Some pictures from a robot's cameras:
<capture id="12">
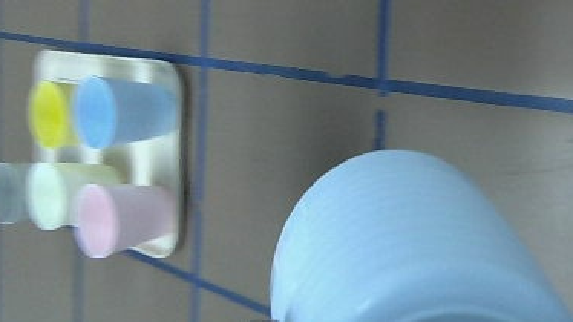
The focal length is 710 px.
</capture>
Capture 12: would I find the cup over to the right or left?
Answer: left
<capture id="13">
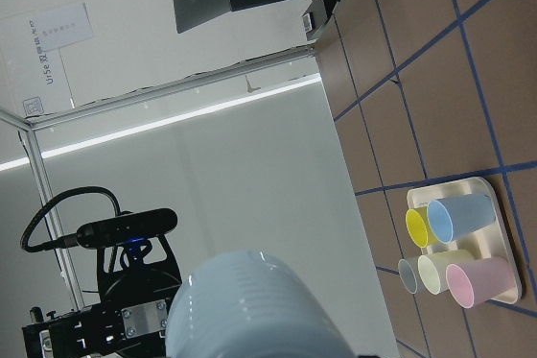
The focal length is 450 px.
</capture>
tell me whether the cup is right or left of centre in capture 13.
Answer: right
